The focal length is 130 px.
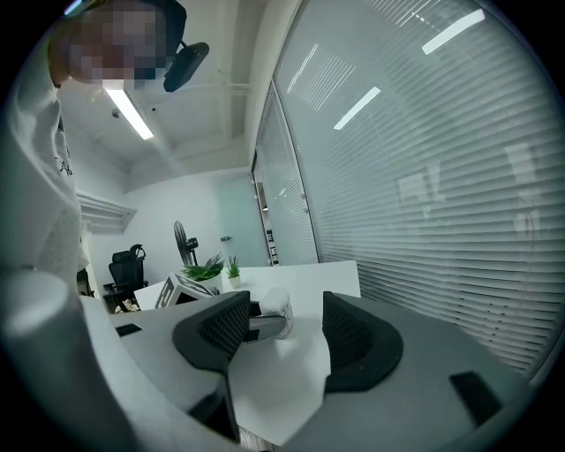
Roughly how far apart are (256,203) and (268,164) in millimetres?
1297

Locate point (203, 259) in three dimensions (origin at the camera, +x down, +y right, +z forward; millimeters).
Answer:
(623, -1569, 2344)

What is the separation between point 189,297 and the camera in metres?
0.119

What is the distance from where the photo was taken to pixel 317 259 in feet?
2.792

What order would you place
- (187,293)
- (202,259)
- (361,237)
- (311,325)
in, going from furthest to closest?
(202,259), (361,237), (311,325), (187,293)

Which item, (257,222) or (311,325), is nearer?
(311,325)

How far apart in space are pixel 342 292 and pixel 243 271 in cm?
55.8

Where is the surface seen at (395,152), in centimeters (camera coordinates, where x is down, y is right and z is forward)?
(-22.4, 33.2, 30.0)

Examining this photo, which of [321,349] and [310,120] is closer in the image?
[321,349]

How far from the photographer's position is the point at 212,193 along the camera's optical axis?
247.8 centimetres

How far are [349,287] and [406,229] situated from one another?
25.2 centimetres

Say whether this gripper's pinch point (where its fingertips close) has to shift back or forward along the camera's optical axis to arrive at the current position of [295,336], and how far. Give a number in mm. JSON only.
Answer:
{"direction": "forward", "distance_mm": 113}

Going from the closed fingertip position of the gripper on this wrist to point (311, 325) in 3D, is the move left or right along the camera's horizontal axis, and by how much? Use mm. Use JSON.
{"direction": "right", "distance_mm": 65}

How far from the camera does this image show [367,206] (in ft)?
1.484

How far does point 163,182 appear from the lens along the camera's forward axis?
219.4 cm

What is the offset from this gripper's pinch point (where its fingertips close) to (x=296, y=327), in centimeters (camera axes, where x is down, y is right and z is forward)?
(16.1, 3.3, 13.8)

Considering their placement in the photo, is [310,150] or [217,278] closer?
[217,278]

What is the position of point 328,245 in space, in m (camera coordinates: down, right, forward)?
(0.108, 0.258, 0.744)

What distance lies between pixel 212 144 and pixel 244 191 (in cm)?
139.9

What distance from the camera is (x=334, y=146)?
530 mm

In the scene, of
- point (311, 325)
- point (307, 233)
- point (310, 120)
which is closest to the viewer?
point (311, 325)

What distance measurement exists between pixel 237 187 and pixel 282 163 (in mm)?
1829

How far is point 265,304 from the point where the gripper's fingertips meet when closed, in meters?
0.145

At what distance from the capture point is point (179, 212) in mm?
2278

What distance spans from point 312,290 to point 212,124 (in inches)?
134.08

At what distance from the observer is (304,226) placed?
3.112ft

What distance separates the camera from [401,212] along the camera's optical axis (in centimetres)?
33.2
